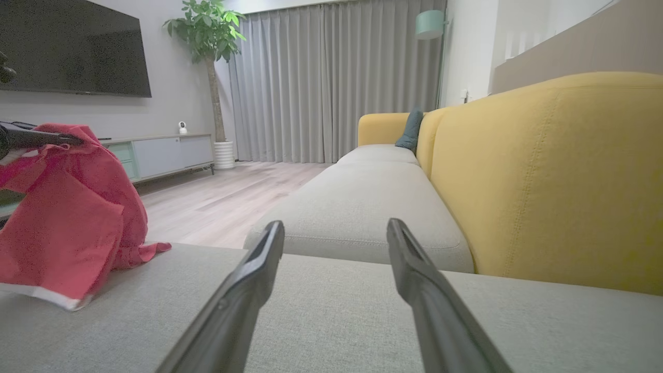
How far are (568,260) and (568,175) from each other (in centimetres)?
15.0

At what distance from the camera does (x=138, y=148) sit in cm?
217.4

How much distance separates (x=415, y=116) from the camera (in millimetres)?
2220

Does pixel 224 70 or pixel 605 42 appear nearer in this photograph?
pixel 605 42

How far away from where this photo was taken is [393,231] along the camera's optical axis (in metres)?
0.10

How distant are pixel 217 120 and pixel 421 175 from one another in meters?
3.15

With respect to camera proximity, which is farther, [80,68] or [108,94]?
[108,94]

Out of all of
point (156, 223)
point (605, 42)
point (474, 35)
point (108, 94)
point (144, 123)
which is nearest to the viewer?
point (605, 42)

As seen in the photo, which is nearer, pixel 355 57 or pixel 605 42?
pixel 605 42

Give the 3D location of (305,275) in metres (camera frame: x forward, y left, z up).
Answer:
(0.378, 0.039, -0.101)

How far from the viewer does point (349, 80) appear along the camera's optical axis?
3.54 metres

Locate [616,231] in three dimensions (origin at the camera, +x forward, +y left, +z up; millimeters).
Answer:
(396, -466, -40)

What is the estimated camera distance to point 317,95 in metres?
3.69

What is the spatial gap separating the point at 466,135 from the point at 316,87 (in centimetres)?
331.4

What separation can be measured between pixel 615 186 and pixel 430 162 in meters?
1.21

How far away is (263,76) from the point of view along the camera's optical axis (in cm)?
376.6

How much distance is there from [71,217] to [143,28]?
3.20m

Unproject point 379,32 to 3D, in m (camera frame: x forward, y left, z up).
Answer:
(3.306, -0.629, 2.291)

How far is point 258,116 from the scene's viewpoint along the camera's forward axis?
3.96 m

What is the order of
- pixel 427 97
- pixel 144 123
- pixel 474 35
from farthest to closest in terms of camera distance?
pixel 427 97 > pixel 144 123 > pixel 474 35

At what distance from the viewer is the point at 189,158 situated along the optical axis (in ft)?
9.12

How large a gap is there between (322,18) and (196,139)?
233.7cm

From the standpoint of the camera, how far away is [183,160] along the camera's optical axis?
268.1cm
